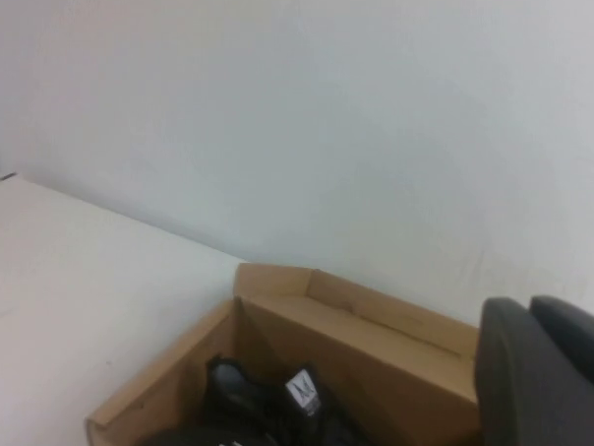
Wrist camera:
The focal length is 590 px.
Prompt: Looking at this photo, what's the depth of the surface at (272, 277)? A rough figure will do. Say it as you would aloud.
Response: seventy-three centimetres

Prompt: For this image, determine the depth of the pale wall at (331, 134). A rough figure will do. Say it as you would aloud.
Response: seventy-five centimetres

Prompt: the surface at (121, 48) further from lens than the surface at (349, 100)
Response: yes

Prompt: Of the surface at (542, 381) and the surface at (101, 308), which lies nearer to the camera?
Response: the surface at (542, 381)

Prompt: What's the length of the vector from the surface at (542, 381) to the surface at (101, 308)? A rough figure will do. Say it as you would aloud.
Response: eighty-two centimetres

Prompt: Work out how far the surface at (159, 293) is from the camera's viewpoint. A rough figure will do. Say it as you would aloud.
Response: eighty-eight centimetres

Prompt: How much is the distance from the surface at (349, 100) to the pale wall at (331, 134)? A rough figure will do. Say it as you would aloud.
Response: five centimetres

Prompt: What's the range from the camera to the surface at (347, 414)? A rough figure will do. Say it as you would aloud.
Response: fifty-nine centimetres

